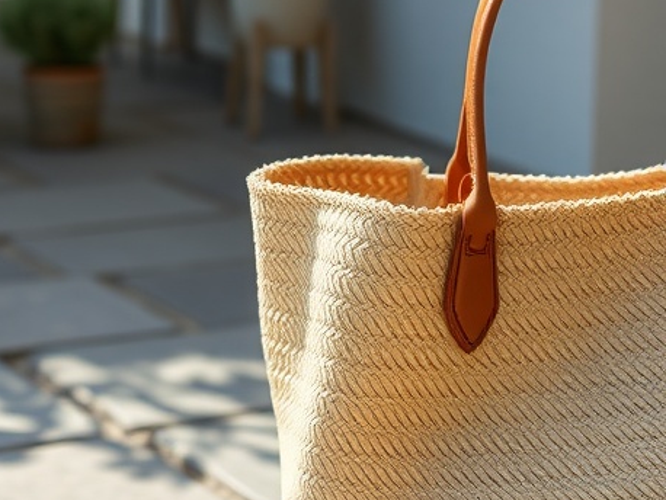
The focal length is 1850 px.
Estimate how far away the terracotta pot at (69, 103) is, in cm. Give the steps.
Opposite edges: (62, 68), (62, 149)
True size ~ 27.4 cm
Size in pixels = 149 - 68 = 81 px
Distance from the camera = focal length * true size / size in pixels = 1850 * 27.4 / 81 = 625.8 cm
